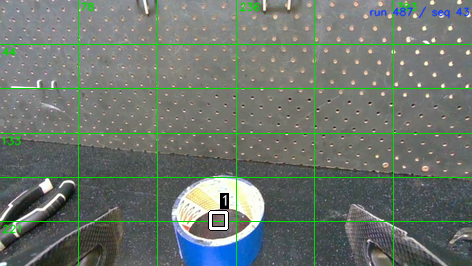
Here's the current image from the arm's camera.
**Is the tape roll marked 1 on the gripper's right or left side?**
left

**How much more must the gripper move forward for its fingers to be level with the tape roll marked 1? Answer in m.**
0.127

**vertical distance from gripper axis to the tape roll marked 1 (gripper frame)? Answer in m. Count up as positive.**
-0.146

